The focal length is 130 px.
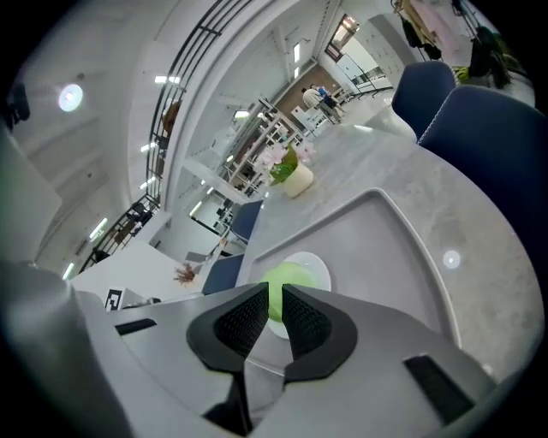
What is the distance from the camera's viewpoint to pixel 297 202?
45.2 cm

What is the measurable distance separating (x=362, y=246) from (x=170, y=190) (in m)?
4.46

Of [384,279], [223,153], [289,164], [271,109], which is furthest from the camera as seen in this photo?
[223,153]

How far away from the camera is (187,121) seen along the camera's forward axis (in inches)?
73.15

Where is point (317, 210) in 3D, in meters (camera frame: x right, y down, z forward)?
(0.111, -0.028, 0.332)

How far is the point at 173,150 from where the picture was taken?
2192 millimetres

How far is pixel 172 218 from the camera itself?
4.22 meters

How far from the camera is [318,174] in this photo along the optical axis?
0.44m

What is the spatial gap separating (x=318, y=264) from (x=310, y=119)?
527.2 centimetres

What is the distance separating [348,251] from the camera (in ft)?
0.61

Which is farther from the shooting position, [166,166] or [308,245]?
[166,166]

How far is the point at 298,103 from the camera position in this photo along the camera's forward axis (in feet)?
14.62

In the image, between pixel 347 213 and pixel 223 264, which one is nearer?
pixel 347 213

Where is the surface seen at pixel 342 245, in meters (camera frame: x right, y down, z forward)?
(0.113, 0.040, 0.200)

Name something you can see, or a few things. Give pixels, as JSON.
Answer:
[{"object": "vegetable", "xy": [291, 276]}]

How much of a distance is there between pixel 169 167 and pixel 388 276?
3886 millimetres

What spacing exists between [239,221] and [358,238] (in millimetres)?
730

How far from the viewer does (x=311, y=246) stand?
25.8cm
